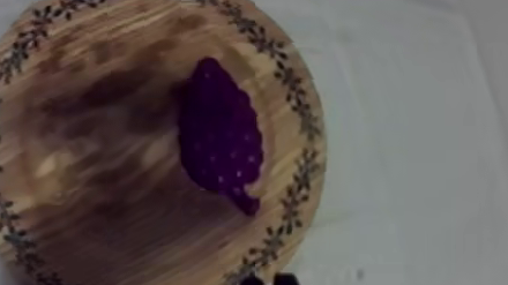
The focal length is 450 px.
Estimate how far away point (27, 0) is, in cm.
30.4
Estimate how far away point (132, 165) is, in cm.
33.9
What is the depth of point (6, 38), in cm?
29.4
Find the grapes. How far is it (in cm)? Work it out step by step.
Position in the image: (219, 140)
Edges: (179, 140), (261, 134)
Span in pixels = √((261 − 179)² + (140 − 134)²) = 82 px
Actual span ≈ 6.3 cm
Depth = focal length × actual span ÷ span in pixels = 450 × 6.3 ÷ 82 = 34.6 cm
